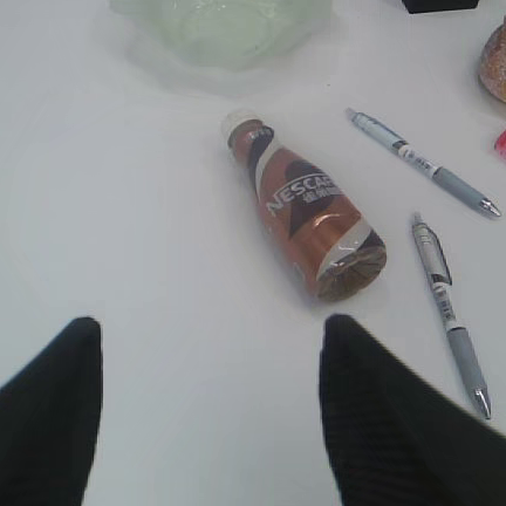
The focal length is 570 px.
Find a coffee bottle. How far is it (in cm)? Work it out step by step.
Pixel: (330, 245)
Edges: (264, 222), (331, 178)
Span in the image = √((331 - 264)² + (222 - 178)²) = 80 px
True span ≈ 5.4 cm
Depth = focal length · true span / span in the image = 570 · 5.4 / 80 = 38.5 cm
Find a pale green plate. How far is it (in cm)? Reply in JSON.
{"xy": [226, 5], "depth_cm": 61.5}
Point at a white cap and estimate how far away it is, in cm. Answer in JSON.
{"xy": [239, 116], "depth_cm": 45.1}
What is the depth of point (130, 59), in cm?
56.3
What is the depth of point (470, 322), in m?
0.379
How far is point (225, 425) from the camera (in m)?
0.339
